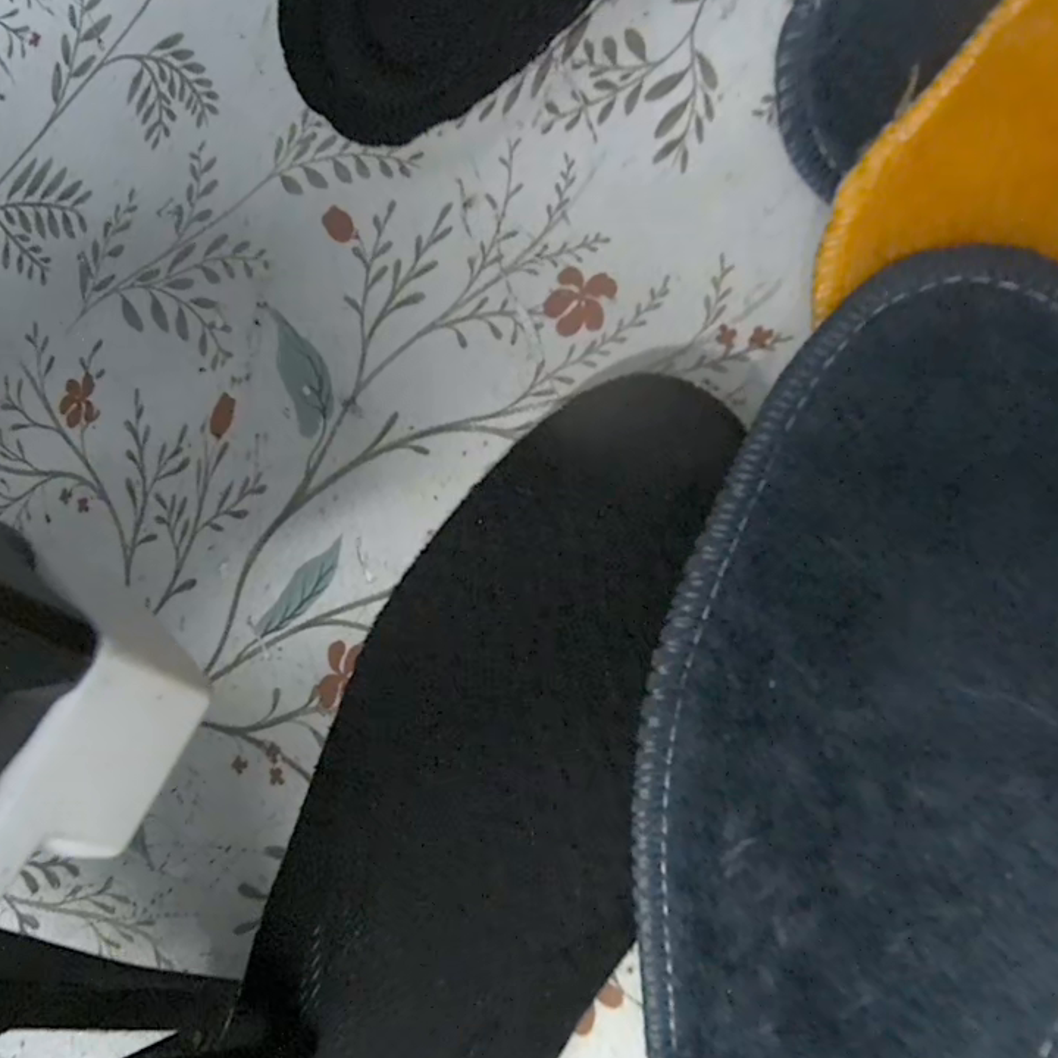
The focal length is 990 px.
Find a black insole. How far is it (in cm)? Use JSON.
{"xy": [443, 944], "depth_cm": 19.2}
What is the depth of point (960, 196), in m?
0.164
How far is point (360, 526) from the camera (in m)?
0.220
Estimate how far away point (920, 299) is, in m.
0.163
